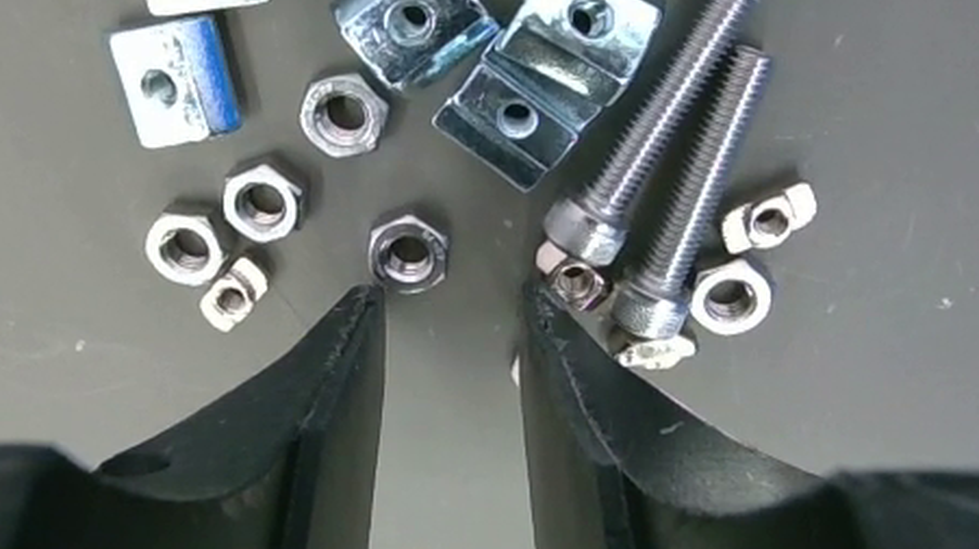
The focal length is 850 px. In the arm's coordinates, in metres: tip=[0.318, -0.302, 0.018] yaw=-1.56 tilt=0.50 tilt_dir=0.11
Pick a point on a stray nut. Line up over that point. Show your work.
Stray nut: pixel (242, 287)
Going straight down, the gripper lands at: (449, 298)
Error right in the picture ~ -0.037 m
Error up in the picture ~ 0.003 m
Picture right, in the arm's axes = (cos(yaw), sin(yaw)) = (cos(-1.56), sin(-1.56)) = (0.011, -1.000)
Picture up, in the arm's axes = (-sin(yaw), cos(yaw)) = (1.000, 0.011)
Move = error right * picture right + error up * picture up = -0.037 * (0.011, -1.000) + 0.003 * (1.000, 0.011) = (0.003, 0.037) m
Target = tip + move = (0.318, -0.302) + (0.003, 0.037) = (0.321, -0.265) m
Distance to move = sqrt(0.003**2 + 0.037**2) = 0.037 m
Already lined up (within 0.02 m)? 0.037 >= 0.02, so no
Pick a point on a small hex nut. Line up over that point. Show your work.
Small hex nut: pixel (411, 250)
Going straight down, the gripper lands at: (449, 298)
Error right in the picture ~ -0.007 m
Error up in the picture ~ 0.009 m
Picture right, in the arm's axes = (cos(yaw), sin(yaw)) = (cos(-1.56), sin(-1.56)) = (0.011, -1.000)
Picture up, in the arm's axes = (-sin(yaw), cos(yaw)) = (1.000, 0.011)
Move = error right * picture right + error up * picture up = -0.007 * (0.011, -1.000) + 0.009 * (1.000, 0.011) = (0.009, 0.007) m
Target = tip + move = (0.318, -0.302) + (0.009, 0.007) = (0.327, -0.295) m
Distance to move = sqrt(0.009**2 + 0.007**2) = 0.011 m
Already lined up (within 0.02 m)? 0.011 < 0.02, so yes
